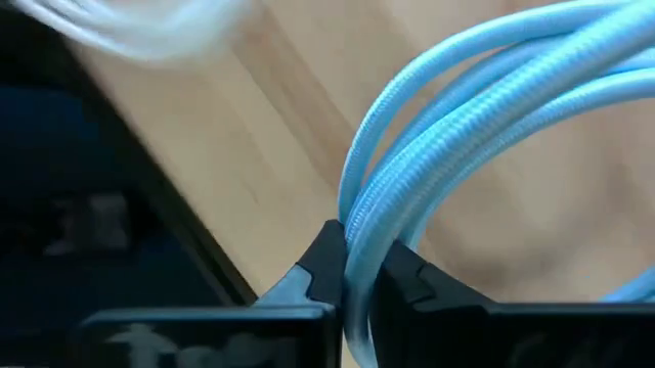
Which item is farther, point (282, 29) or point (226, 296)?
point (226, 296)

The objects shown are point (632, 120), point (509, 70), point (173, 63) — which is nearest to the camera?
point (509, 70)

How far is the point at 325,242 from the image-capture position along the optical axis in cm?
8.7

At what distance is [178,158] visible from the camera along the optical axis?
0.176 meters

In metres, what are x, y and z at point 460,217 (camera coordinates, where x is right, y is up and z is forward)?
(0.063, -0.017, 0.156)

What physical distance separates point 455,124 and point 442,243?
4.11 inches

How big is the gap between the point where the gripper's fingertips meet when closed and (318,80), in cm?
8.2

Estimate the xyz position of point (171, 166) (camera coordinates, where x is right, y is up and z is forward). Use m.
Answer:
(-0.082, 0.008, 0.177)

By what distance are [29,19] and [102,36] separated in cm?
4.8

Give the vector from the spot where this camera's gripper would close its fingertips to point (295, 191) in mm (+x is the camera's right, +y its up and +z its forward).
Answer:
(-26, 14, 59)

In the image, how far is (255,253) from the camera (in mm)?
178

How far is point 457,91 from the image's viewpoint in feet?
0.282

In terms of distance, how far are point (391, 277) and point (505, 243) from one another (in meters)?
0.108

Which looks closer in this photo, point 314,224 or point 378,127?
point 378,127

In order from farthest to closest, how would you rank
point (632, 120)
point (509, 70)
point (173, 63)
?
point (173, 63) → point (632, 120) → point (509, 70)

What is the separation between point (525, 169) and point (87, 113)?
21.8 centimetres

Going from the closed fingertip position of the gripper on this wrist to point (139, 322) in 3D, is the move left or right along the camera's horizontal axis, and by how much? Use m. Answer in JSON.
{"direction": "left", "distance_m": 0.030}

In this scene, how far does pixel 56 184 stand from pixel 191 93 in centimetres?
9.8

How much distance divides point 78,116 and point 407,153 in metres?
0.181

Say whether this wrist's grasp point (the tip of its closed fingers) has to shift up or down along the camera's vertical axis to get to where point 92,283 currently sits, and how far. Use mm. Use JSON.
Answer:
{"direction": "down", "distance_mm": 42}

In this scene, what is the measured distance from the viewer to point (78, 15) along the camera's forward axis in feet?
0.481

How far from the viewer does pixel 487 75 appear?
84 mm

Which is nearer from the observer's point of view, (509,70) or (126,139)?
(509,70)

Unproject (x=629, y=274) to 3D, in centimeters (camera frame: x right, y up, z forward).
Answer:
(13.6, -4.2, 14.8)

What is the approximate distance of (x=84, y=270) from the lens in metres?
0.196

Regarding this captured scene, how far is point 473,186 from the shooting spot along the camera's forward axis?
0.152 m

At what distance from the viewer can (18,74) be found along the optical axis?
0.567ft
